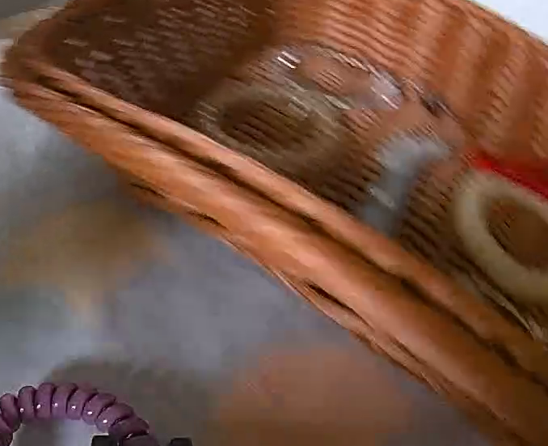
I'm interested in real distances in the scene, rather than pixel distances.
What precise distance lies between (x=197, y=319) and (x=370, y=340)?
0.054 metres

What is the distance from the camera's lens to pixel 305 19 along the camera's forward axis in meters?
0.248

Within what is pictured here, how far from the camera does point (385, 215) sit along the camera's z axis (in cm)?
15.7

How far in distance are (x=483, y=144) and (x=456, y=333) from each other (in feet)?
0.543

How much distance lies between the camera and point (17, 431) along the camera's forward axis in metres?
0.115

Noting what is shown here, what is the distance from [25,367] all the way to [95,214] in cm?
6.4

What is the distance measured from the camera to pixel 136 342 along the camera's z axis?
140 millimetres

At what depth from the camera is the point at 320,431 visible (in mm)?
131

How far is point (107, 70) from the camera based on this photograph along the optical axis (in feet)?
0.539

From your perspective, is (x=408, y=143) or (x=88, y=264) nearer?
(x=88, y=264)

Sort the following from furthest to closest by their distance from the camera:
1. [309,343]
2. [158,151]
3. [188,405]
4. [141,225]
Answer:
[141,225], [309,343], [188,405], [158,151]

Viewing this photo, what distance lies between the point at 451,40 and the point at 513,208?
9.7 centimetres

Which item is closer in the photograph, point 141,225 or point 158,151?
point 158,151

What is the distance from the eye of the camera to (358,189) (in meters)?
0.165

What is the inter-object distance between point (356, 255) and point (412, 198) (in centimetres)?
7.8

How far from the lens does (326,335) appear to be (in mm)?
153

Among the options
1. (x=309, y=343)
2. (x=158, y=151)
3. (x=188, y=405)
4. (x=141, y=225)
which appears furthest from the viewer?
(x=141, y=225)

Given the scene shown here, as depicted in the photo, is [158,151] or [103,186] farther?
[103,186]

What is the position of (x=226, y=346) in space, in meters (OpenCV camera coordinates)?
(-0.014, 0.037, 0.144)

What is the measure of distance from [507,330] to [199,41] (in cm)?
16.9

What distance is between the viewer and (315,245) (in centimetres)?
9.5

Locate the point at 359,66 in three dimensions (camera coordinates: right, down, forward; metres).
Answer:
(0.045, -0.077, 0.237)

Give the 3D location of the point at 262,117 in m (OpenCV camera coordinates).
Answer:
(-0.003, -0.040, 0.189)
